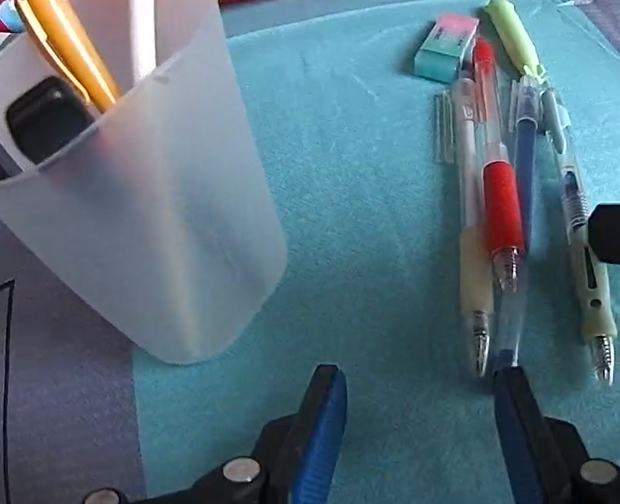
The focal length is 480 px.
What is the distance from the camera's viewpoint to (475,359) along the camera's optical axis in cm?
13.4

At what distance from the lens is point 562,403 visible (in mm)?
121

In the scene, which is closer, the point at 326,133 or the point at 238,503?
the point at 238,503

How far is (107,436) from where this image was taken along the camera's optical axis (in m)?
0.142

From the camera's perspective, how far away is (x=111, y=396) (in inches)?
5.90

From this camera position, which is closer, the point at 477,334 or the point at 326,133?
the point at 477,334

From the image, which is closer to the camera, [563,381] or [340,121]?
[563,381]

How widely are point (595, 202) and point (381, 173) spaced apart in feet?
0.271

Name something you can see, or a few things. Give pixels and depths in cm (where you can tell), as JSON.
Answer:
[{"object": "eraser", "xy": [446, 45], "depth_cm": 20.3}, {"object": "green highlighter", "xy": [513, 38], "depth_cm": 20.1}, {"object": "clear cream-grip pen", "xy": [472, 288]}, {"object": "red-grip pen", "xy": [501, 210], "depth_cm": 14.7}, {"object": "blue pen", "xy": [523, 155], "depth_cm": 16.6}, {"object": "frosted cup", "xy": [135, 186], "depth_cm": 9.0}]

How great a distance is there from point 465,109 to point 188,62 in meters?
0.133

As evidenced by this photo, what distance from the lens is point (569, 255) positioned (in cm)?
14.6

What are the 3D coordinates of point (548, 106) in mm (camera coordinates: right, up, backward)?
(97, 62, -176)

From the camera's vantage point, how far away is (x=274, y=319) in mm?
155

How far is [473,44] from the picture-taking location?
20.9cm

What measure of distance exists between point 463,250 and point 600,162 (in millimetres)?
76

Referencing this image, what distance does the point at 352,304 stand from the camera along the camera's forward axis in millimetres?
153

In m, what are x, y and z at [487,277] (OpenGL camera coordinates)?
(0.055, -0.008, -0.142)

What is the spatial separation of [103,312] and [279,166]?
0.311ft
